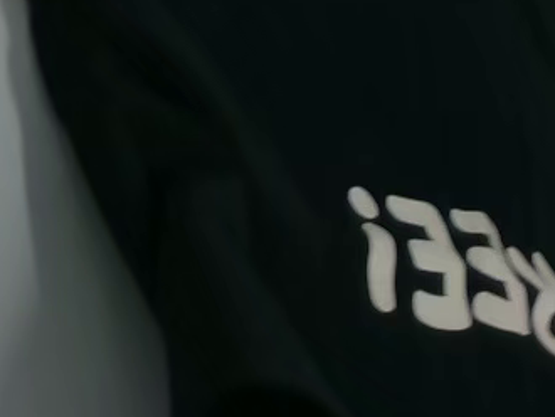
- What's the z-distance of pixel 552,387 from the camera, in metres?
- 0.401 metres
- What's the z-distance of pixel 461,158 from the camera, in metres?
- 0.438 metres
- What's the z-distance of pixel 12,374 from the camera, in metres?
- 0.236 metres
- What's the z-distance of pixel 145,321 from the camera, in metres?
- 0.271 metres
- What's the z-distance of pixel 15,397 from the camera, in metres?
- 0.233 metres
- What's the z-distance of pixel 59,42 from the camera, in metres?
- 0.289 metres
